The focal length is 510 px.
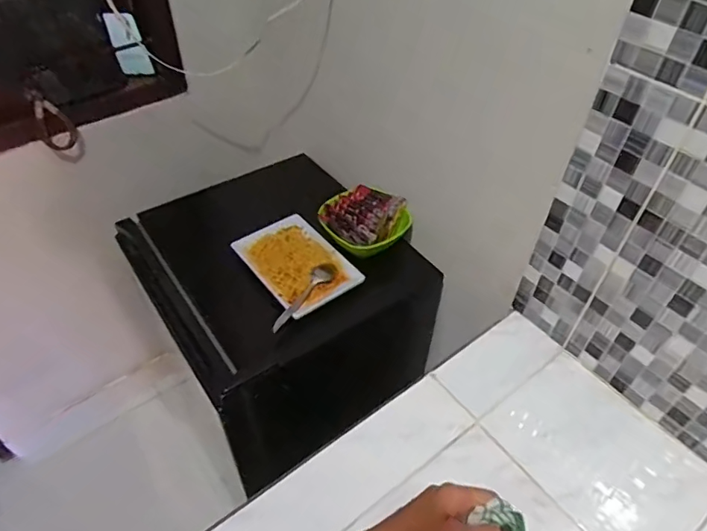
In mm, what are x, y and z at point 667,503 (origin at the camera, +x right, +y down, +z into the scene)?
(377, 285, 608)

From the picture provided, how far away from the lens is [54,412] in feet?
4.70

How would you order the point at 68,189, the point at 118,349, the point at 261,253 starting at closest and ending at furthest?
the point at 261,253, the point at 68,189, the point at 118,349

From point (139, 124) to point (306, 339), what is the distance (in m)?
0.68

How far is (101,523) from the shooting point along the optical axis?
1.66m

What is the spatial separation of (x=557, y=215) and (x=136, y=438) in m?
1.53

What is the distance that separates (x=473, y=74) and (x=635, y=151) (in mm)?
556

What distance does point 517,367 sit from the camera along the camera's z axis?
2.392ft

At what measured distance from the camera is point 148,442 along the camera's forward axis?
1.69 metres

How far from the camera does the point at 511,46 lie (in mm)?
1003

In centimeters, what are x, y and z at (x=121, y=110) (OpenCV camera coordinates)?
(-50.9, -34.2, 111.2)

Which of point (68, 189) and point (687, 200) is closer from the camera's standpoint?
point (687, 200)

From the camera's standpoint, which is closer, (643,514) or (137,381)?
(643,514)

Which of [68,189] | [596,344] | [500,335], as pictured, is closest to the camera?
[596,344]

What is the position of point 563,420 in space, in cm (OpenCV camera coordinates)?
(27.9, 20.6, 67.3)

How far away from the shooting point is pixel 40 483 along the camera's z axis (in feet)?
4.88

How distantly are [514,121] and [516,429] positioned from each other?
2.284ft

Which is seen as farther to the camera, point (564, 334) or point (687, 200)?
point (564, 334)

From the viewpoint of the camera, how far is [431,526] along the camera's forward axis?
15.90 inches

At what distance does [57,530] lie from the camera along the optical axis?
157.6 cm

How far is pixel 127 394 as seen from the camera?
158.6cm

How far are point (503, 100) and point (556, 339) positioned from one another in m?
0.56

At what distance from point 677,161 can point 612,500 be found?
40.0 centimetres
